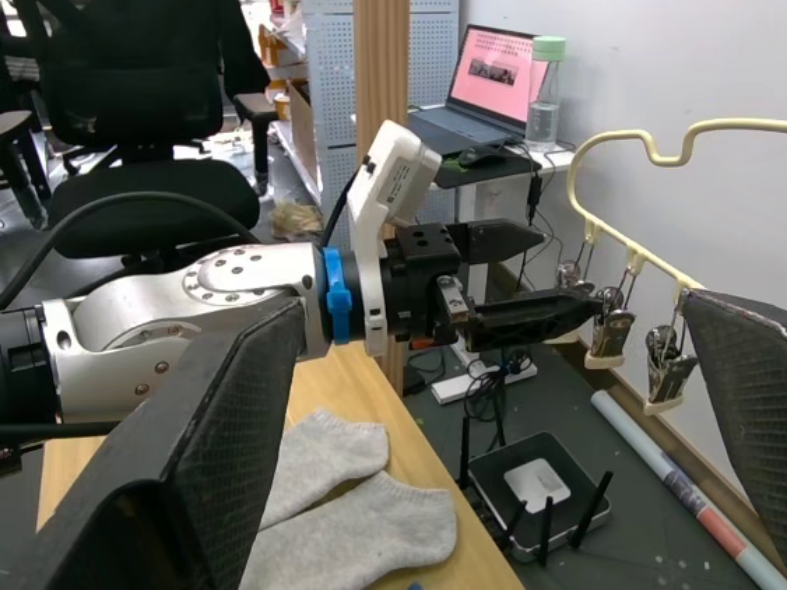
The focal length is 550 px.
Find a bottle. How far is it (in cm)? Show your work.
Pixel: (548, 52)
Opposite edges: (539, 151), (549, 37)
Size in the image = sqrt((549 - 539)^2 + (151 - 37)^2) = 114 px
Actual size: about 25.9 cm
Depth = focal length * actual size / size in the image = 550 * 25.9 / 114 = 125.0 cm
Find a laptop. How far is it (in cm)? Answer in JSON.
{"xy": [485, 108], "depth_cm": 148.3}
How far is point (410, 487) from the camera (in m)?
0.432
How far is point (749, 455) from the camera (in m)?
0.084
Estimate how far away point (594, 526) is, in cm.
112.1
